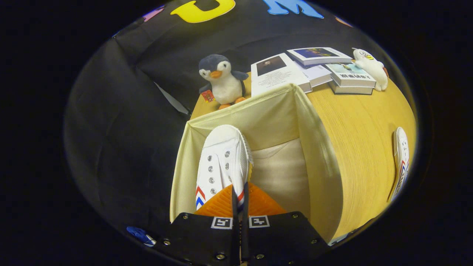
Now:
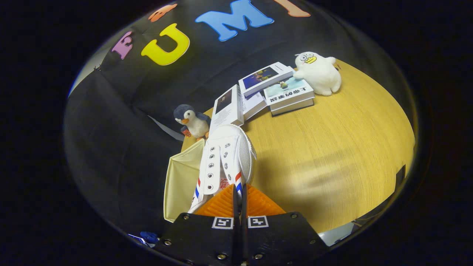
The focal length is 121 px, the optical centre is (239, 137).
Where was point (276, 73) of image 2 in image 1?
[335, 55]
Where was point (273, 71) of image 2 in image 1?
[330, 52]
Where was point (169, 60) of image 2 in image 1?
[202, 18]
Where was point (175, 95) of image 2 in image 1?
[194, 56]
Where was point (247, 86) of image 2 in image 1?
[305, 56]
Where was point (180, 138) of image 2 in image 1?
[185, 111]
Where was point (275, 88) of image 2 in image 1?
[339, 67]
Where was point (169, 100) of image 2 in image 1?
[184, 61]
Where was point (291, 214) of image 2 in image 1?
on the gripper
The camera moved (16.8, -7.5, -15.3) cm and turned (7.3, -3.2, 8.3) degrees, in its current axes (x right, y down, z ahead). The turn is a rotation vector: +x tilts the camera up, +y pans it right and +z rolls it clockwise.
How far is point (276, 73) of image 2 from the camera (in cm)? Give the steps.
Match in image 1: (335, 55)
Lens distortion: too large to triangulate
Depth ≈ 39.1 cm
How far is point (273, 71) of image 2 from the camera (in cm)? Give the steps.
Match in image 1: (330, 52)
Lens distortion: too large to triangulate
Depth ≈ 41.2 cm
